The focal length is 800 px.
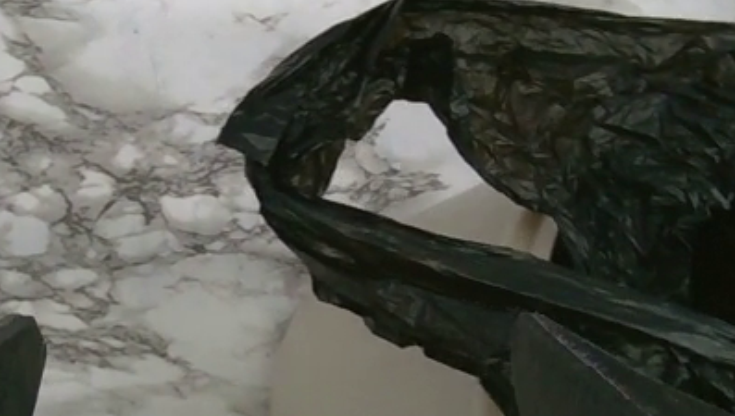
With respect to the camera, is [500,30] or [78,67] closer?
[500,30]

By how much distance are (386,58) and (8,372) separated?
13.8 cm

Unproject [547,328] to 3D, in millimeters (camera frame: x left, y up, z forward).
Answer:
(-29, -20, 133)

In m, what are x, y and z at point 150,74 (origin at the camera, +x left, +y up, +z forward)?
(0.123, 0.075, 0.446)

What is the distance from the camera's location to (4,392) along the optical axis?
0.413 feet

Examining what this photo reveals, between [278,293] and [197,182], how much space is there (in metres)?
0.08

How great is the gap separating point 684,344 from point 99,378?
30.1cm

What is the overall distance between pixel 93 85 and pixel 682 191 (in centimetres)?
31.1

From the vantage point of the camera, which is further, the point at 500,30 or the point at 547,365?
the point at 500,30

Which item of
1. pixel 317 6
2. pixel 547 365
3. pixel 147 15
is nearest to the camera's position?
pixel 547 365

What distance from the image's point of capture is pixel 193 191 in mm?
443

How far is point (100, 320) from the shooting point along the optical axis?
15.91 inches

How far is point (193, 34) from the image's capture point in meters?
0.46

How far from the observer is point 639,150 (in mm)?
244

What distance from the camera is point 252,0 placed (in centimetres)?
48.6

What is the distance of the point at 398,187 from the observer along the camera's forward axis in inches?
19.88

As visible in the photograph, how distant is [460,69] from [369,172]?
0.869 ft

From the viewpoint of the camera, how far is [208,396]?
42.2 cm

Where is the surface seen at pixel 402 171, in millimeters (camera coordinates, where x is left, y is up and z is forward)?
(-21, 23, 508)

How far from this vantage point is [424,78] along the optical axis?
0.773ft

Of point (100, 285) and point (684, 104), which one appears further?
point (100, 285)

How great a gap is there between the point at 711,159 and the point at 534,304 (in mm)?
97

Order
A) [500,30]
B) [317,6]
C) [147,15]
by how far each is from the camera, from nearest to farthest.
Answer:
1. [500,30]
2. [147,15]
3. [317,6]
